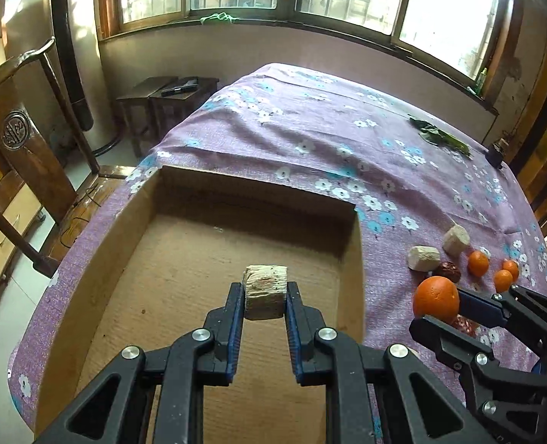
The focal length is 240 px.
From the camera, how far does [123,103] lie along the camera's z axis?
108.1 cm

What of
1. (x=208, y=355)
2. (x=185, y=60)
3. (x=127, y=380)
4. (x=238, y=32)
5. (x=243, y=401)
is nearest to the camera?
(x=127, y=380)

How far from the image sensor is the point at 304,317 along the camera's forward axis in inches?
3.54

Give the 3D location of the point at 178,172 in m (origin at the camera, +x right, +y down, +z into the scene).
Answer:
(-0.096, -0.051, 0.221)

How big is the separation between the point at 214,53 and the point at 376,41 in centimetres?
93.4

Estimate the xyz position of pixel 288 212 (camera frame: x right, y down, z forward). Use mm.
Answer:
(15, -10, 235)

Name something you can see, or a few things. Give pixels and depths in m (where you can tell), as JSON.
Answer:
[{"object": "shallow cardboard box", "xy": [196, 260], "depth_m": 0.199}, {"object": "wooden chair", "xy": [28, 132]}, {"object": "pale beige fruit chunk", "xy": [264, 290], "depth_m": 0.107}]

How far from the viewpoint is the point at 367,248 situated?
0.773 ft

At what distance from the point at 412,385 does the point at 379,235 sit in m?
0.213

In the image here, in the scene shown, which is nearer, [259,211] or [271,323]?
[271,323]

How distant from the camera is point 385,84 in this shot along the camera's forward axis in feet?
3.310

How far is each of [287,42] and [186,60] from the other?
64.2 cm

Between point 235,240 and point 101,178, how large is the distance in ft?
2.188

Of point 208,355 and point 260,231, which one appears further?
point 260,231

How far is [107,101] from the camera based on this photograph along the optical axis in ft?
4.163

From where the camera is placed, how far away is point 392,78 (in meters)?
0.973

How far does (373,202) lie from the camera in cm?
27.9

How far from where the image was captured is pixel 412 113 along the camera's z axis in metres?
0.511
